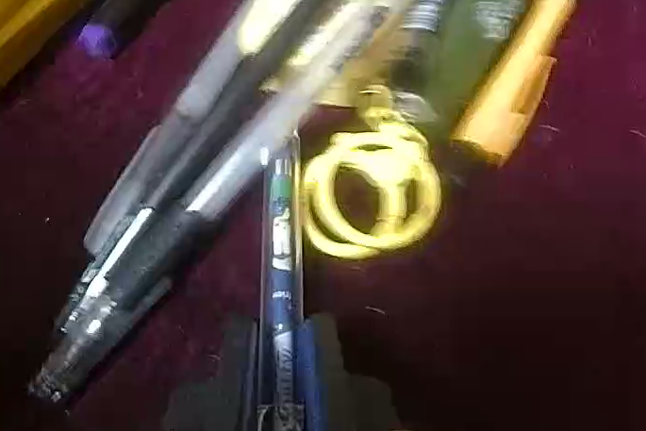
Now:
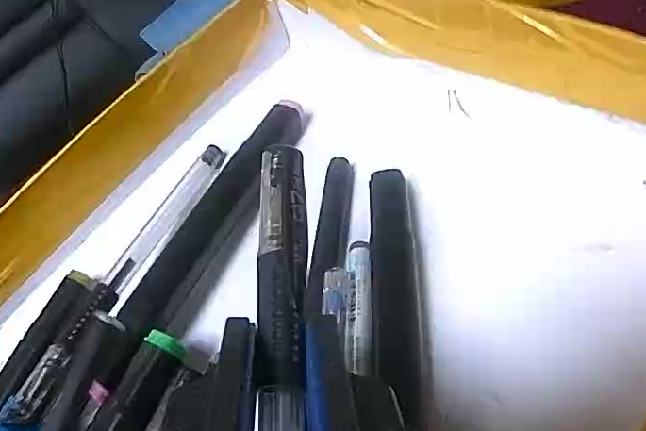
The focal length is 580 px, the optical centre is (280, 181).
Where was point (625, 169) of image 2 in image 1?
out of view
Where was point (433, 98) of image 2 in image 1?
out of view
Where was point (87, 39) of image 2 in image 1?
out of view
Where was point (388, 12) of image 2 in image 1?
out of view
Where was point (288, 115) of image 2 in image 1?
out of view
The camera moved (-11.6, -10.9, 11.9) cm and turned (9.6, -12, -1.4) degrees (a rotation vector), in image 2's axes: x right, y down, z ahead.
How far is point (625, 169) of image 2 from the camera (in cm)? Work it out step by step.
Same point in image 1: out of view, so can't triangulate
Estimated depth: about 17.4 cm
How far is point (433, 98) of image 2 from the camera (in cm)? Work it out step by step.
Same point in image 1: out of view, so can't triangulate
Estimated depth: about 22.9 cm
